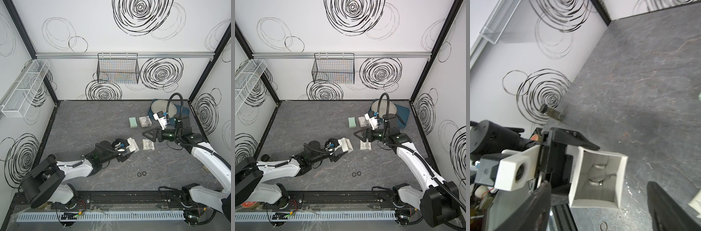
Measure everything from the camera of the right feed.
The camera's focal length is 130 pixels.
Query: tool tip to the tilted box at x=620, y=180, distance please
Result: 10.7 cm
